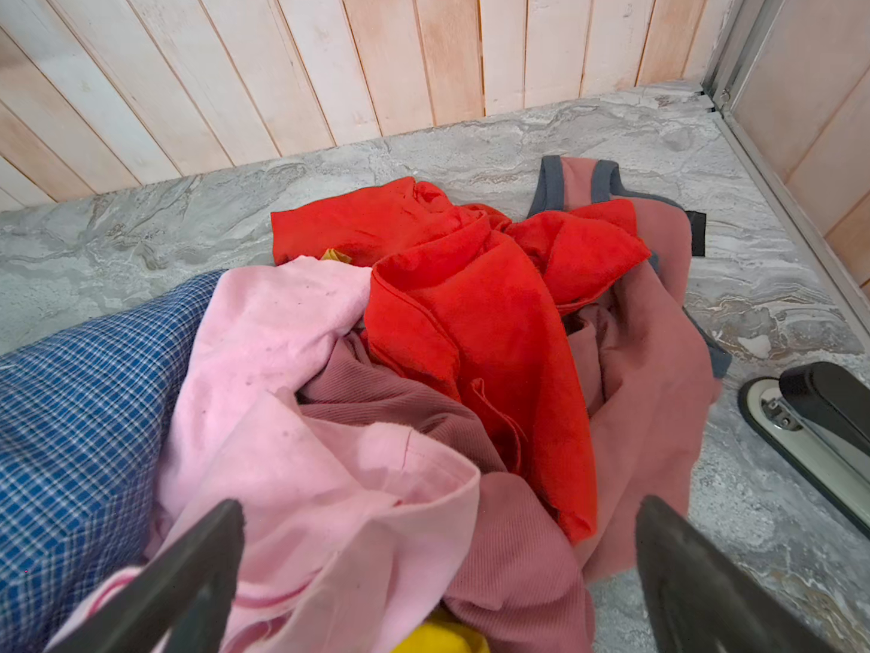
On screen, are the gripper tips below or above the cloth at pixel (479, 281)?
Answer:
Below
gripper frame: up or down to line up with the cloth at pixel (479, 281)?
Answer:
Down
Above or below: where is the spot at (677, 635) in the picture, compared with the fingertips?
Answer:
Below
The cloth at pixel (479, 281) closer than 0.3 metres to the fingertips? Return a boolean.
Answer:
True
